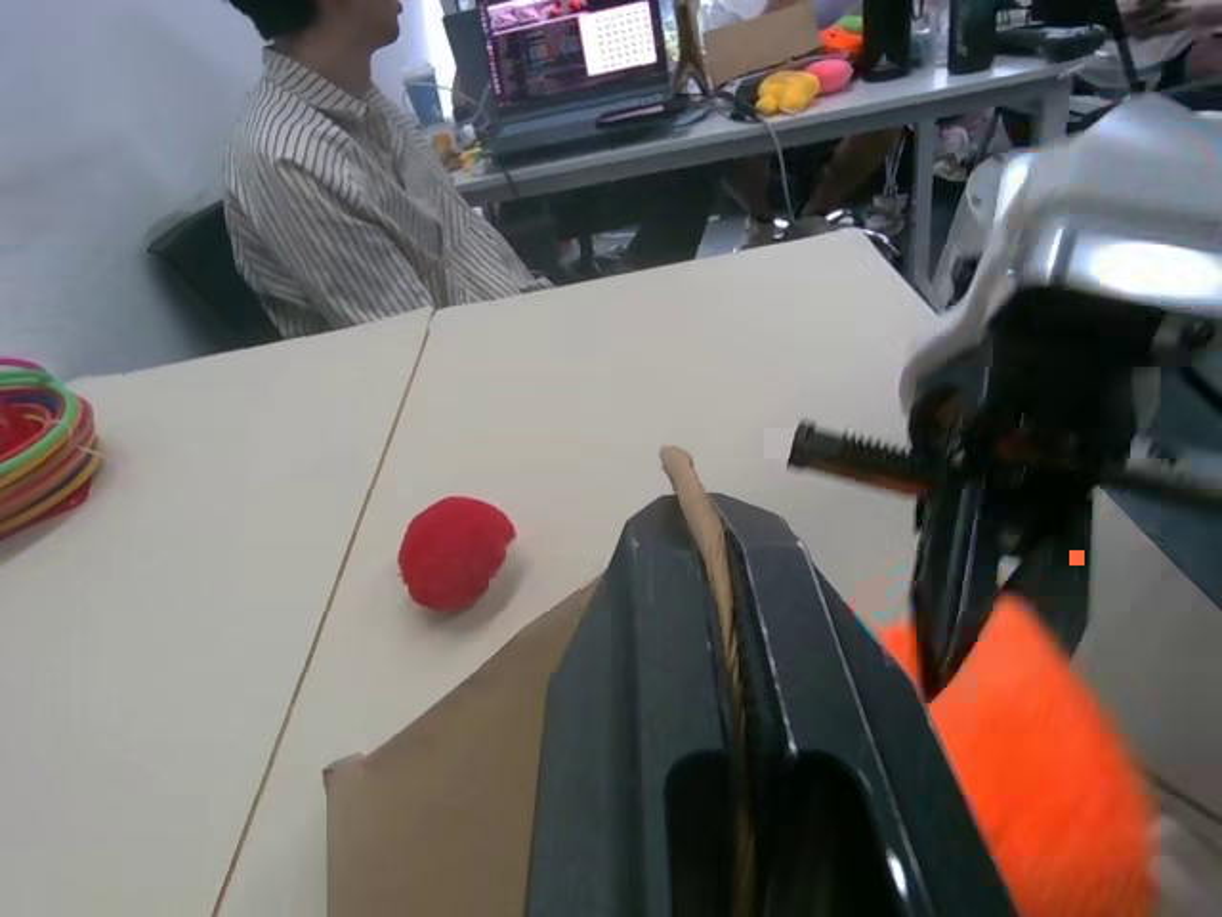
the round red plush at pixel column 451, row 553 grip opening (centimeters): 5.2
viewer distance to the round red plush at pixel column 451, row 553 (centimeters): 38.5
